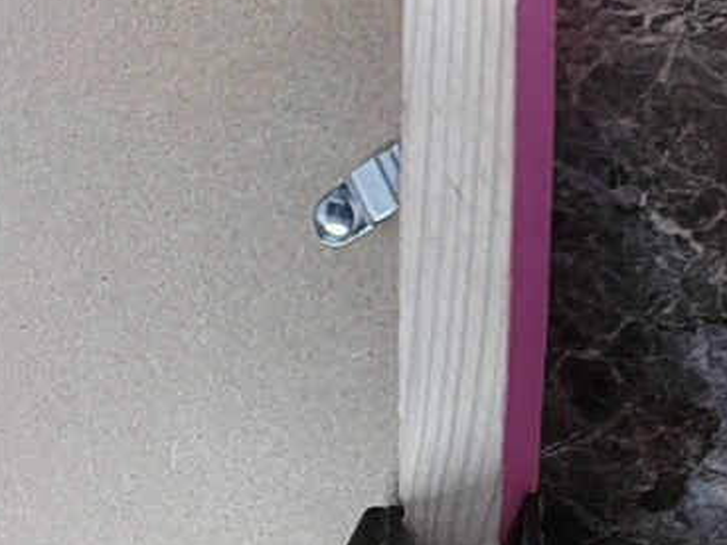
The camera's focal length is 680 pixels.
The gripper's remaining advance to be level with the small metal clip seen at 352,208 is 2.4 centimeters.
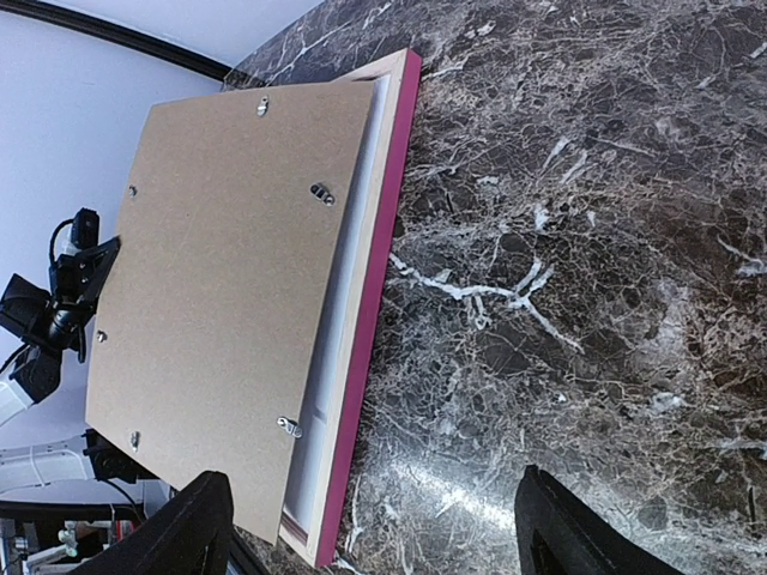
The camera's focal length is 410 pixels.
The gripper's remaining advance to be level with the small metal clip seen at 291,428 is 15.6 centimeters.
